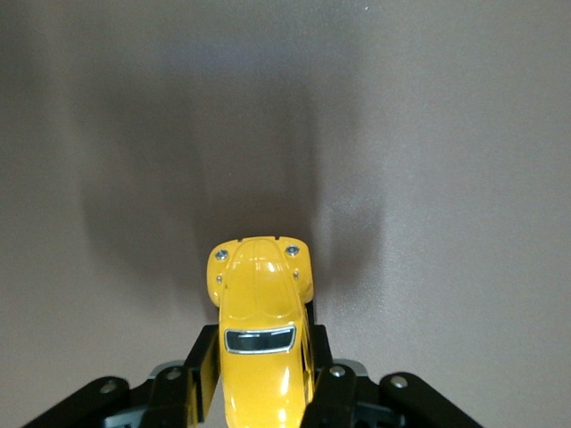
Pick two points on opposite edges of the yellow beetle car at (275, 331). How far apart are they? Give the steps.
Real span ~ 3.4 cm
Endpoints: (219, 332), (307, 331)
Apparent span = sqrt((307 - 219)**2 + (332 - 331)**2) = 88 px
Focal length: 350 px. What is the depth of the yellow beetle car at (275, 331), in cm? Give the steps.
Distance from the camera = focal length * real span / apparent span = 350 * 3.4 / 88 = 13.5 cm
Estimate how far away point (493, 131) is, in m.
0.153
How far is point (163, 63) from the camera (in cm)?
15.3
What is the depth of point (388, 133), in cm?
15.4
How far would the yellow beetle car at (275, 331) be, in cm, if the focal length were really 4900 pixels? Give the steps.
Distance from the camera = focal length * real span / apparent span = 4900 * 3.4 / 88 = 189.3 cm
